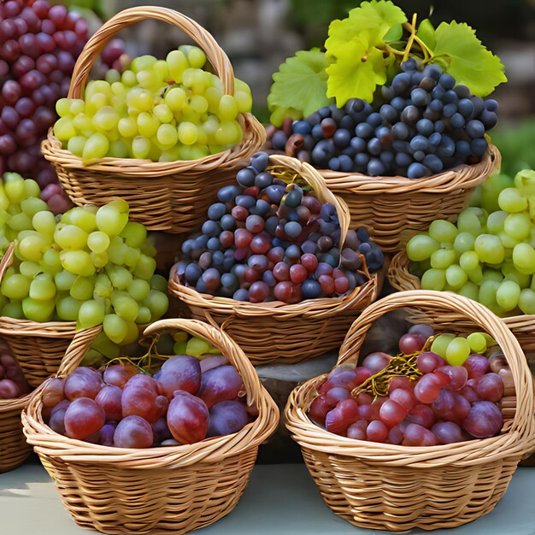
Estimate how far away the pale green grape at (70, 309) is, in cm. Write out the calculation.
Edge pixels: (55, 306), (80, 306)
Real span: about 2.2 cm
Span in pixels = 80 - 55 = 25 px
Focal length: about 2630 px
Depth = focal length * real span / span in pixels = 2630 * 2.2 / 25 = 231.4 cm
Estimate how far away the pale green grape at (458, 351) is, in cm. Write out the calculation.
Edge pixels: (458, 336), (458, 365)
Real span: about 2.5 cm
Span in pixels = 365 - 336 = 29 px
Depth = focal length * real span / span in pixels = 2630 * 2.5 / 29 = 226.7 cm
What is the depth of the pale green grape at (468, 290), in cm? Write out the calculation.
Edge pixels: (458, 291), (478, 299)
Real span: about 2.0 cm
Span in pixels = sqrt((478 - 458)^2 + (299 - 291)^2) = 22 px
Depth = focal length * real span / span in pixels = 2630 * 2.0 / 22 = 239.1 cm
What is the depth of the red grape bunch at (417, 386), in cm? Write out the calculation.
Edge pixels: (319, 386), (503, 392)
Real span: about 15.8 cm
Span in pixels = sqrt((503 - 319)^2 + (392 - 386)^2) = 184 px
Depth = focal length * real span / span in pixels = 2630 * 15.8 / 184 = 225.8 cm
